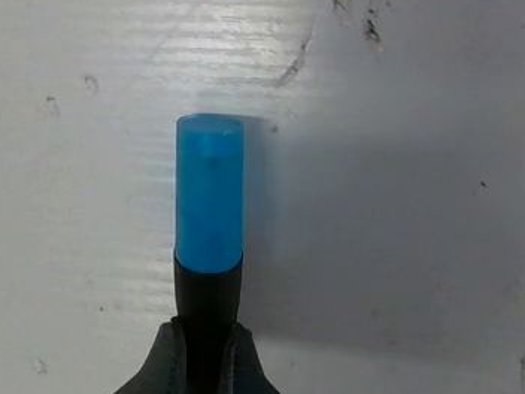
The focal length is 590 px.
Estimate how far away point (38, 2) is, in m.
0.144
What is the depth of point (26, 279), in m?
0.174
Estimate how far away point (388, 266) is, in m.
0.154
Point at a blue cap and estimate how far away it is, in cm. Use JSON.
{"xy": [208, 244], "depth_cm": 12.9}
